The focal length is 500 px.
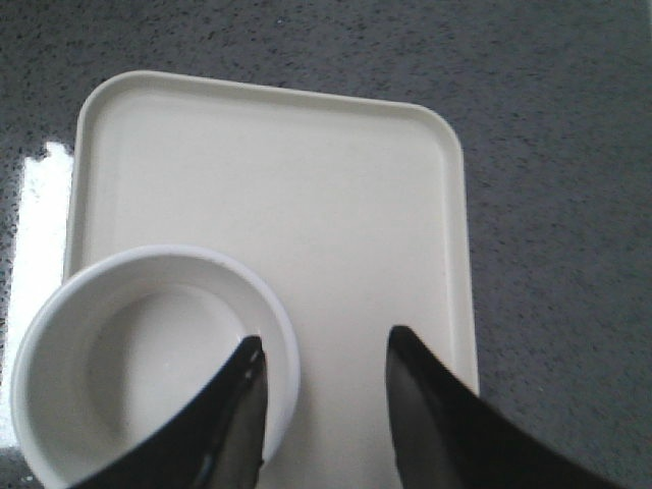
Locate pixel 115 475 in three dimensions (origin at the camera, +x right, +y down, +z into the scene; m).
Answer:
(-0.026, 0.031, 0.065)

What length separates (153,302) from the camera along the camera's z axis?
250 mm

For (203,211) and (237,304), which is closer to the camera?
(237,304)

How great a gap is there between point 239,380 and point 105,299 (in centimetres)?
14.5

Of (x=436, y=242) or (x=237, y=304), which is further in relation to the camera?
(x=436, y=242)

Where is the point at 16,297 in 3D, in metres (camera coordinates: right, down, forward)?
(-0.148, 0.032, 0.246)

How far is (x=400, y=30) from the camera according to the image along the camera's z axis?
0.340 m

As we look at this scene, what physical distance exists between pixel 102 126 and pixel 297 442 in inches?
7.78

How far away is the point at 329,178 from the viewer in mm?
302

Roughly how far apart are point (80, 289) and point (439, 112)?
9.76 inches

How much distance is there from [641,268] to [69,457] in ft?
1.194

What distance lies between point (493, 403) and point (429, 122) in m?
0.177

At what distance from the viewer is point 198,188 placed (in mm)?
279

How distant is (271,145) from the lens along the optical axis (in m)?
0.296

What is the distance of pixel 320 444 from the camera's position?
270 mm

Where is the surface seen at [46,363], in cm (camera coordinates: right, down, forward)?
(-10.0, 4.7, 18.2)

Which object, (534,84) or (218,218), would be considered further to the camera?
(534,84)

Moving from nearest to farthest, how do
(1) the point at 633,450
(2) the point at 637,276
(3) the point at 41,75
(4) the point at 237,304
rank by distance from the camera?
(4) the point at 237,304
(3) the point at 41,75
(1) the point at 633,450
(2) the point at 637,276

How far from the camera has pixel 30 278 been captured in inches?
9.80

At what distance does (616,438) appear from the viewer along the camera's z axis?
32.3 cm

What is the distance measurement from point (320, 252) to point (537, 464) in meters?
0.229

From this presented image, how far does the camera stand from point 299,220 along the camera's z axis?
291mm

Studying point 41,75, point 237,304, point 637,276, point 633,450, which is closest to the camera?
point 237,304
